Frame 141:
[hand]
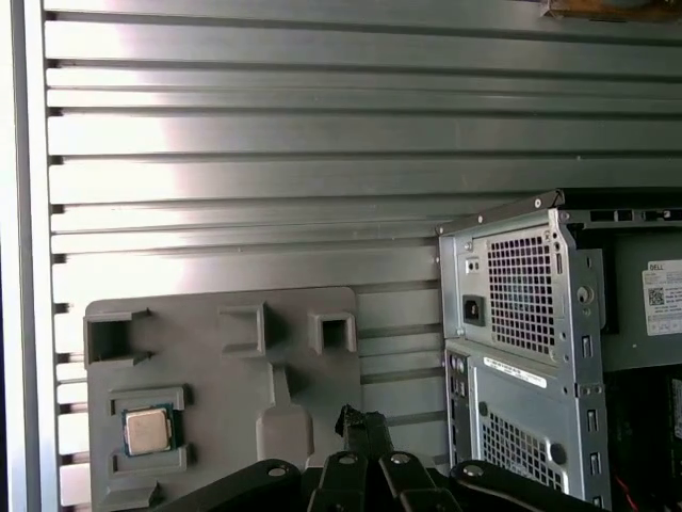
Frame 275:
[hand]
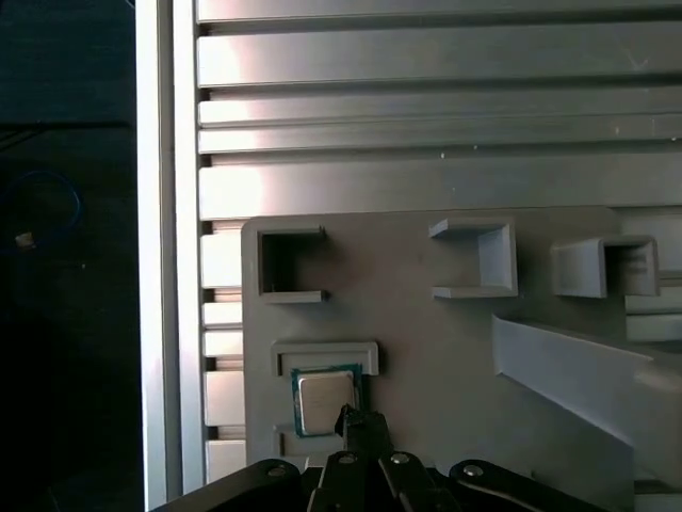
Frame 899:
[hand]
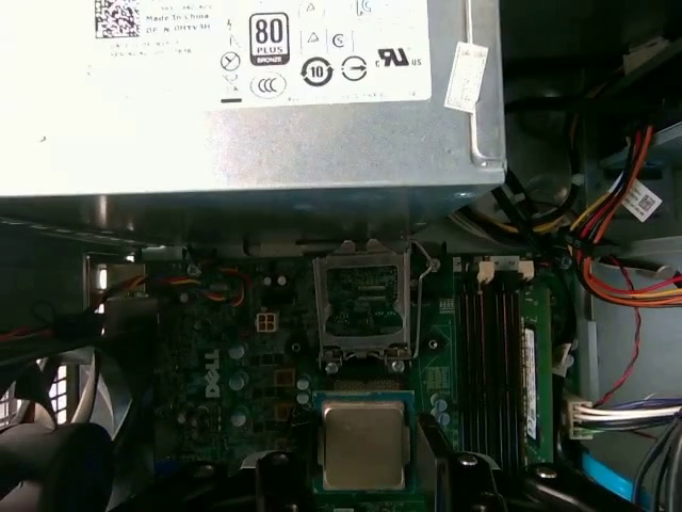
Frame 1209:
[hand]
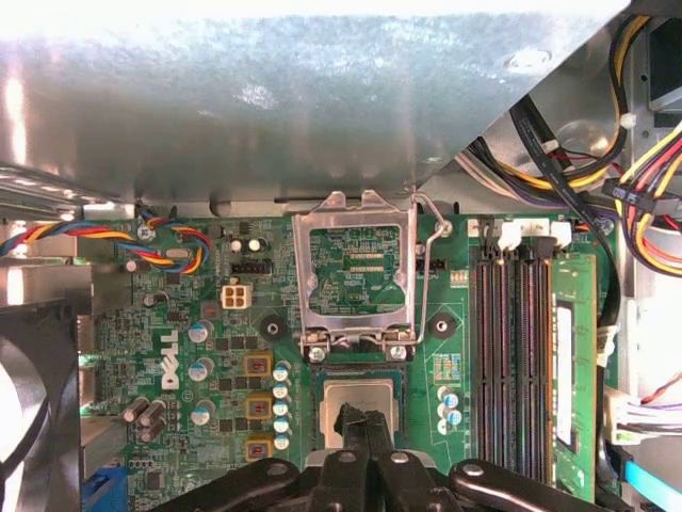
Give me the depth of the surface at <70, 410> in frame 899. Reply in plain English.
The distance from the camera to the surface at <70, 410> in frame 899 is 0.179 metres.
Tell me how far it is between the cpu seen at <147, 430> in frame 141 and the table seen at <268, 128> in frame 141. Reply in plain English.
Measured point to point, the cpu seen at <147, 430> in frame 141 and the table seen at <268, 128> in frame 141 are 0.264 metres apart.
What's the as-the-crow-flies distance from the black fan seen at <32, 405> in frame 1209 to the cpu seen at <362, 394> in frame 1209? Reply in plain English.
The vector from the black fan seen at <32, 405> in frame 1209 to the cpu seen at <362, 394> in frame 1209 has a length of 0.118 metres.
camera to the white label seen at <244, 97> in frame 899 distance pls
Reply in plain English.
The white label seen at <244, 97> in frame 899 sits 0.093 metres from the camera.
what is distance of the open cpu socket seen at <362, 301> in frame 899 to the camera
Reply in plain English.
The distance from the camera to the open cpu socket seen at <362, 301> in frame 899 is 0.233 metres.
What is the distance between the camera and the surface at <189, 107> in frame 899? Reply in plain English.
The distance from the camera to the surface at <189, 107> in frame 899 is 0.093 metres.
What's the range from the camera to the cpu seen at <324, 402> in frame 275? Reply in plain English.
Looking through the camera, the cpu seen at <324, 402> in frame 275 is about 0.222 metres away.
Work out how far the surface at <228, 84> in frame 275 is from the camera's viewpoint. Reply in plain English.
The distance from the camera to the surface at <228, 84> in frame 275 comes out to 0.250 metres.
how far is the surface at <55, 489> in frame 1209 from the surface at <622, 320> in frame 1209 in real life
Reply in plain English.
Going straight from the surface at <622, 320> in frame 1209 to the surface at <55, 489> in frame 1209 covers 0.240 metres.
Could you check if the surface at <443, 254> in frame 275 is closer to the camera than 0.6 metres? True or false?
True
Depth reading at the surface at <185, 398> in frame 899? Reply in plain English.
By my estimate, the surface at <185, 398> in frame 899 is 0.232 metres from the camera.
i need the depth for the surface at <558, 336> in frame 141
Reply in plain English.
The scene depth at the surface at <558, 336> in frame 141 is 0.227 metres.
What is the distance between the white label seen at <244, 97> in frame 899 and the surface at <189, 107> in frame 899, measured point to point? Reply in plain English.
Measured in 3D, the distance from the white label seen at <244, 97> in frame 899 to the surface at <189, 107> in frame 899 is 0.012 metres.
